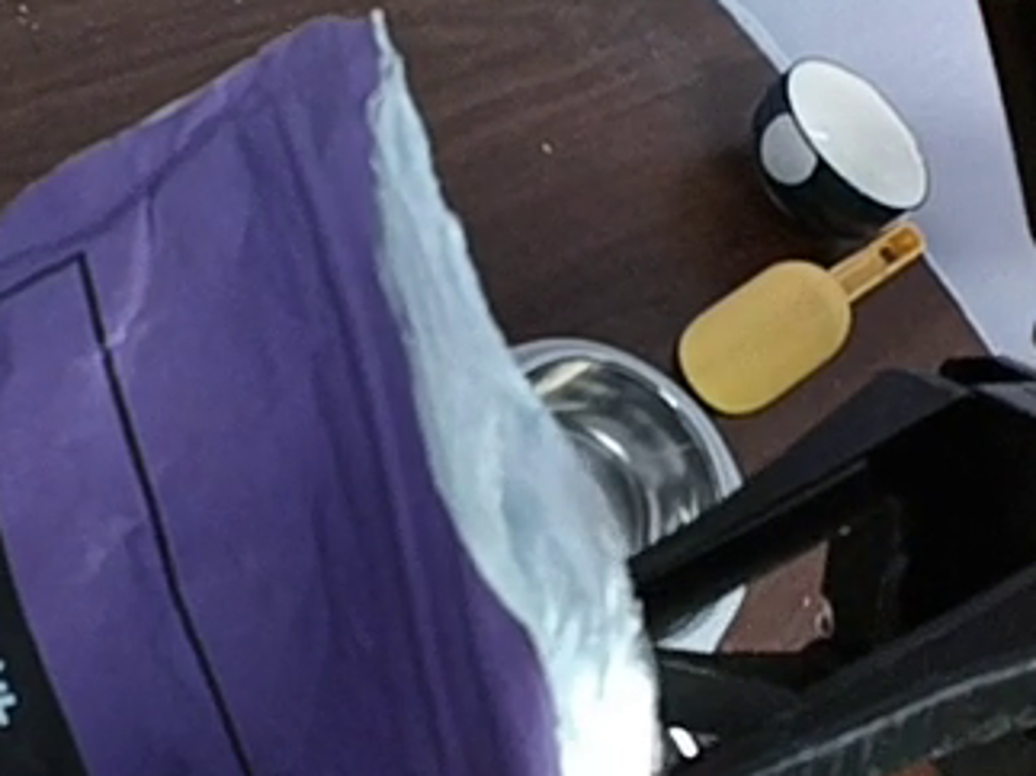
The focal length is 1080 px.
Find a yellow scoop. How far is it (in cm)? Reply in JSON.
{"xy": [761, 338], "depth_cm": 53.8}
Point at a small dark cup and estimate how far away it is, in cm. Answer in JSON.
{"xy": [835, 149], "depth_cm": 58.1}
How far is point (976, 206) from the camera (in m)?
0.71
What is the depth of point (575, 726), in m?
0.09
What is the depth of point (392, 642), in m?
0.10
